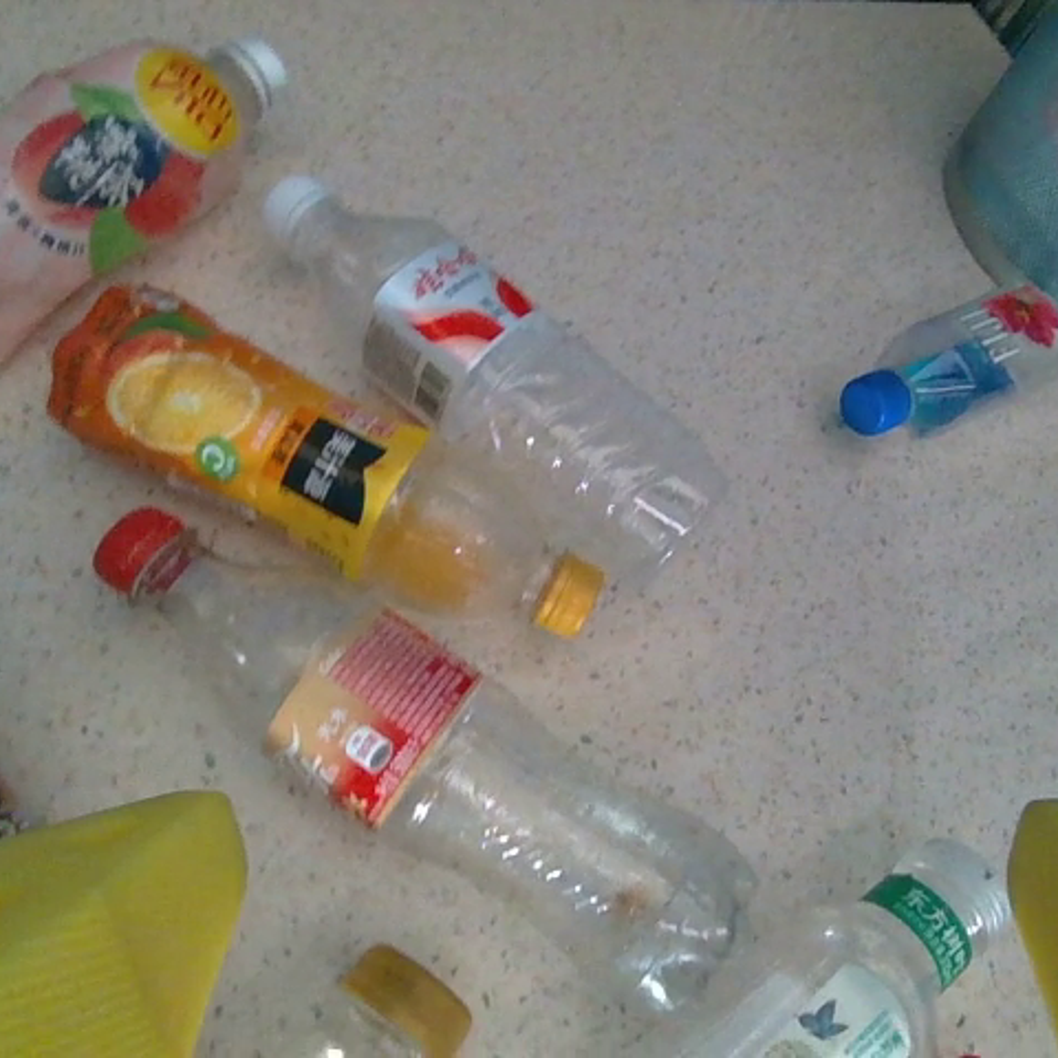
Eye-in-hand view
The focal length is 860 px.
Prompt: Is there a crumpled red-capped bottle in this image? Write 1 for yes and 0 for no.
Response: 1

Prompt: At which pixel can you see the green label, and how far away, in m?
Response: x=924, y=929, 0.30 meters

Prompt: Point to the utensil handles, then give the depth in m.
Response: I don't see the utensil handles anywhere in the frame.

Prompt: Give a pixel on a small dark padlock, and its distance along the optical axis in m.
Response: I'd need a view that shows the small dark padlock, and this one doesn't.

